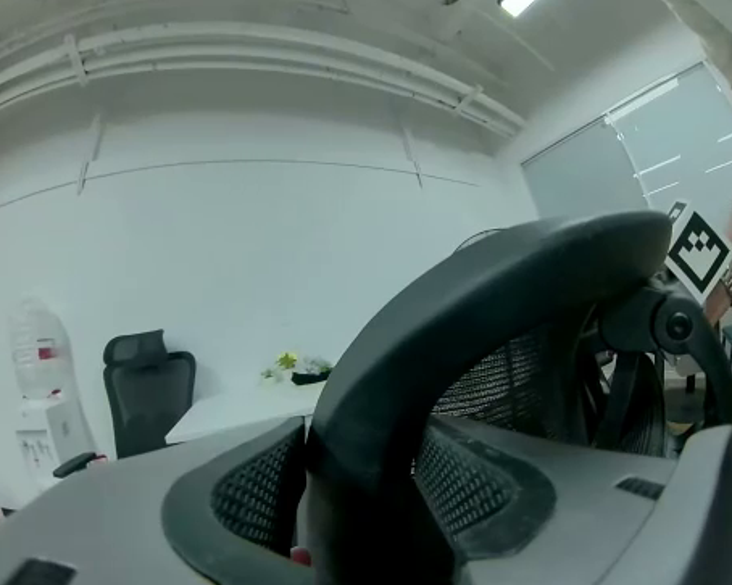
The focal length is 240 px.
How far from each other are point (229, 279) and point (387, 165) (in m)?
1.759

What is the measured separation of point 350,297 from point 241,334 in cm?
78.9

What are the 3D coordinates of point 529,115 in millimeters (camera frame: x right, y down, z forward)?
(2141, -2313, 2431)

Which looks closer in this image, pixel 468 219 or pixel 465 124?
pixel 468 219

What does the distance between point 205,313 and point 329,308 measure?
810mm

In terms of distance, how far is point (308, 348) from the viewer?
1.552 meters

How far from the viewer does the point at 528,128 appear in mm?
2511

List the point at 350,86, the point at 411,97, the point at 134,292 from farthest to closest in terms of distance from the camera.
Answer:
the point at 350,86 > the point at 411,97 > the point at 134,292

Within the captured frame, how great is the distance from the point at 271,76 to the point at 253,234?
6.044 ft

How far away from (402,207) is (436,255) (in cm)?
54.2

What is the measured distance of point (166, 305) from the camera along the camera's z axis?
122.9 cm

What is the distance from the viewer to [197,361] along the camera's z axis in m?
1.247

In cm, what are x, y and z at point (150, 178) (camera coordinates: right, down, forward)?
(-152.3, -82.7, 129.0)

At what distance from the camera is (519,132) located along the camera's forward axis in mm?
2628

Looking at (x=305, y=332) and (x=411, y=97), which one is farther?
(x=411, y=97)

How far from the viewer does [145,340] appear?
100.4cm

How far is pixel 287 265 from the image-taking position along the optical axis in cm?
160.6

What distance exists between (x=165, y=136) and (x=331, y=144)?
1397mm

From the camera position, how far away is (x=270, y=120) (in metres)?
1.779

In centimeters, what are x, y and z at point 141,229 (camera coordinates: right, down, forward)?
(-146.8, -42.1, 122.0)

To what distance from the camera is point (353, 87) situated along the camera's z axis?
7.551 feet

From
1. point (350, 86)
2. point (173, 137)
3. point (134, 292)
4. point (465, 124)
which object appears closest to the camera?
point (134, 292)
